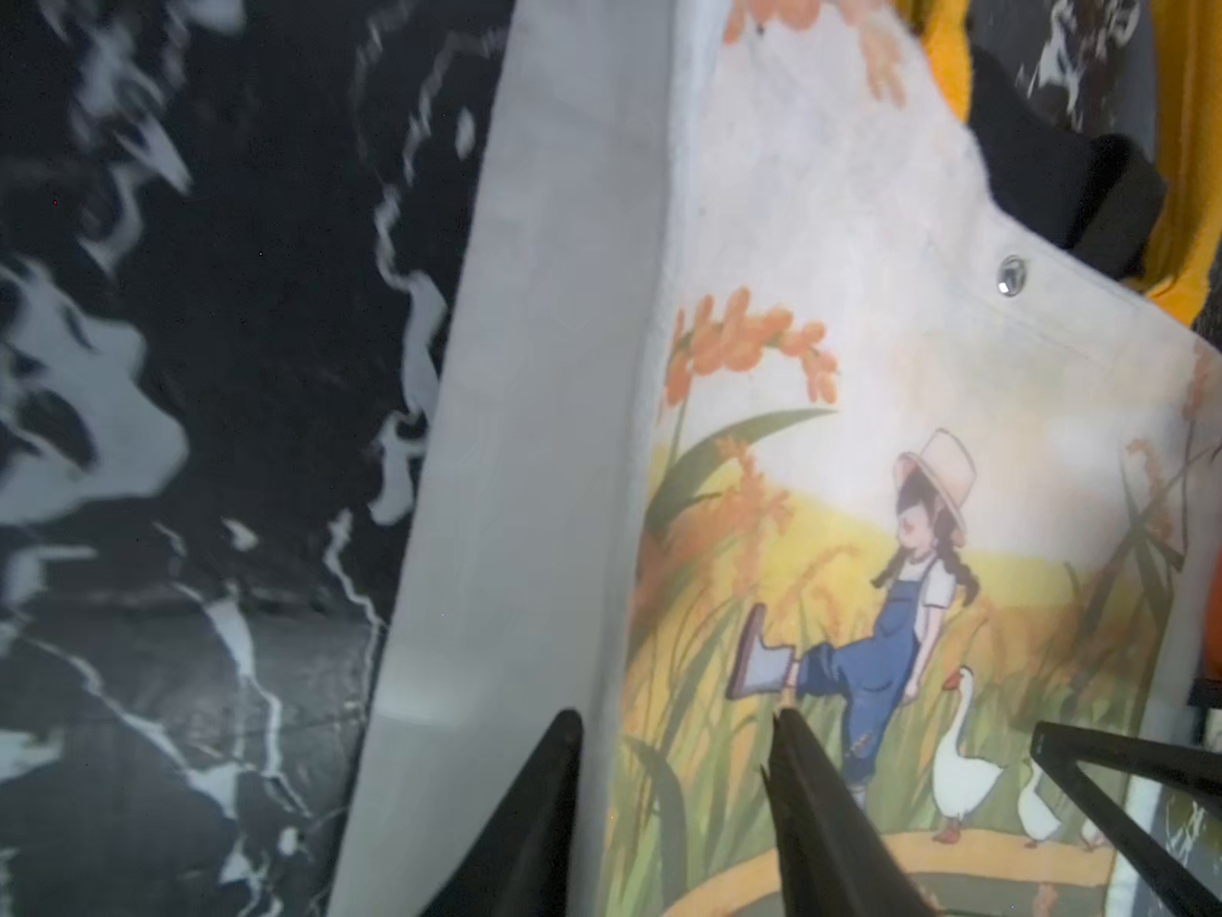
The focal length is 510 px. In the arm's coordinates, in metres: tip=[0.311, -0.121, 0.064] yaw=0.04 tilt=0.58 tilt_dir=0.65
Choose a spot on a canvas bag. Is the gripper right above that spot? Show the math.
Canvas bag: pixel (838, 398)
Going straight down, the gripper lands at: (592, 616)
Error right in the picture ≈ 0.059 m
Error up in the picture ≈ 0.056 m
Picture right, in the arm's axes = (cos(yaw), sin(yaw)) = (cos(0.04), sin(0.04)) = (0.999, 0.040)
Picture up, in the arm's axes = (-sin(yaw), cos(yaw)) = (-0.040, 0.999)
Move = error right × picture right + error up × picture up = 0.059 × (0.999, 0.040) + 0.056 × (-0.040, 0.999) = (0.057, 0.058) m
New position = tip + move = (0.311, -0.121) + (0.057, 0.058) = (0.368, -0.063) m
Length of the move = √(0.057² + 0.058²) = 0.081 m
Lined up (within 0.02 m)? 0.081 ≥ 0.02, so no
